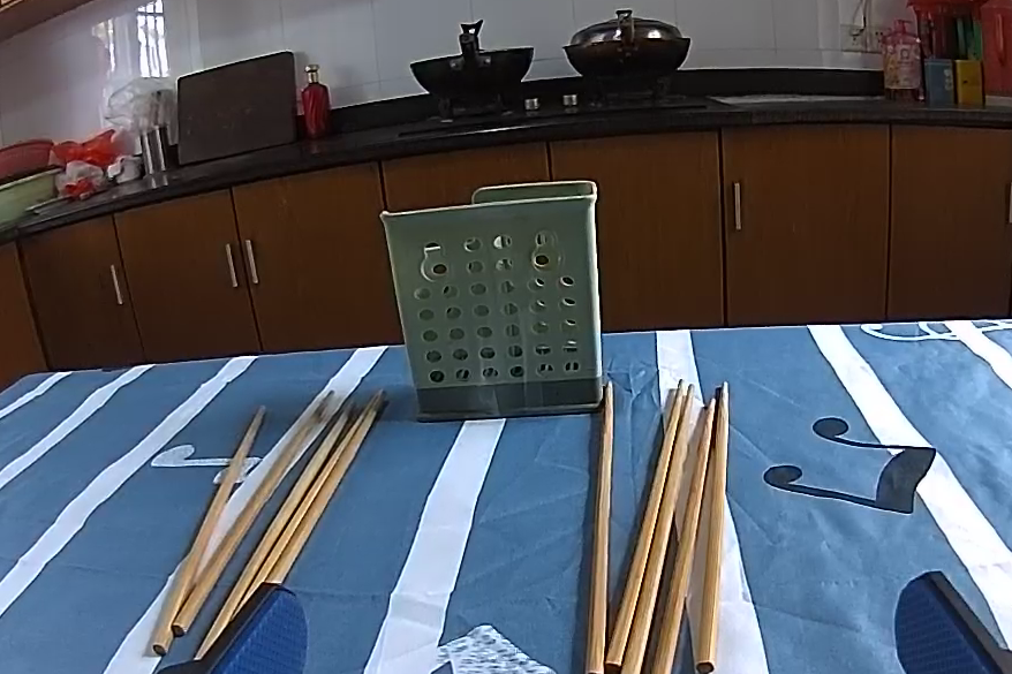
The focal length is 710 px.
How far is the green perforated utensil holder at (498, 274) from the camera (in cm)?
45.7
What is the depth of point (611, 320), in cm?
166.4
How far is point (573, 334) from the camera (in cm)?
45.5
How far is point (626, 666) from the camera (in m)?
0.26
